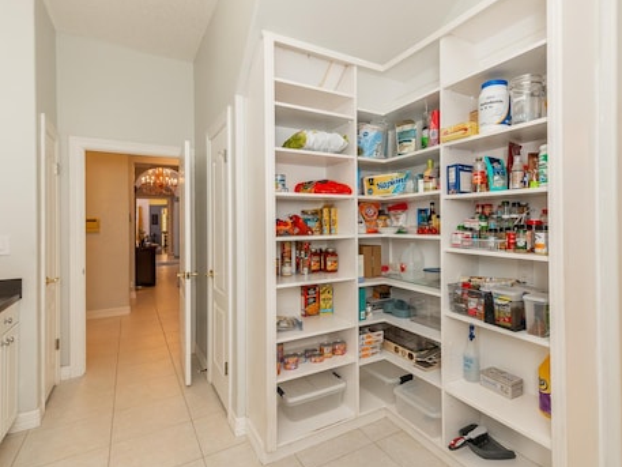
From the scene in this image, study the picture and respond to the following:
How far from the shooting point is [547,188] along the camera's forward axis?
1.33 metres

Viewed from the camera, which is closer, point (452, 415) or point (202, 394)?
point (452, 415)

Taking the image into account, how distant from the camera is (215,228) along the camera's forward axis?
286 cm

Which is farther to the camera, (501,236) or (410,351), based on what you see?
(410,351)

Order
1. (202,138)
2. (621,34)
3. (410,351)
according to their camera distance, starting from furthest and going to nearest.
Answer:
1. (202,138)
2. (410,351)
3. (621,34)

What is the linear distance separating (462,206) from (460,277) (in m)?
0.41

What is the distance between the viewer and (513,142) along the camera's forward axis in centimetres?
174

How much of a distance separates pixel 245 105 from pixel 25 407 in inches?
96.5

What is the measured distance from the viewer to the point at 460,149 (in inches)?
75.1

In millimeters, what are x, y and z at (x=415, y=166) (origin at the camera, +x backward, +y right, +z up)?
(-2520, 790, 499)

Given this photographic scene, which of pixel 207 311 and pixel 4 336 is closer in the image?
pixel 4 336

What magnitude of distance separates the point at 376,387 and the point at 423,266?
976mm

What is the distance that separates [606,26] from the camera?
1.30 metres

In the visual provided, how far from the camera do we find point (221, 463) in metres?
2.14

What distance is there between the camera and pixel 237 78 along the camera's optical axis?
2404 millimetres

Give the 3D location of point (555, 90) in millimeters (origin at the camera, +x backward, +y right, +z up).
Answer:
(-1246, 967, 564)

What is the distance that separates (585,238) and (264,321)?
1.66 metres

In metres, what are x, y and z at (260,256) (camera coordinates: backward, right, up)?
(-2.13, -0.27, -0.13)

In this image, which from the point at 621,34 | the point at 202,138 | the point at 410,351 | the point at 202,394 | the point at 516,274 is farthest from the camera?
the point at 202,138

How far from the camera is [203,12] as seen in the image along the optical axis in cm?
305

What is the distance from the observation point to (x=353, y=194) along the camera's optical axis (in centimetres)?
228

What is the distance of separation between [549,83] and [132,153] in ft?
12.0

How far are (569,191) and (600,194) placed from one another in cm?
21
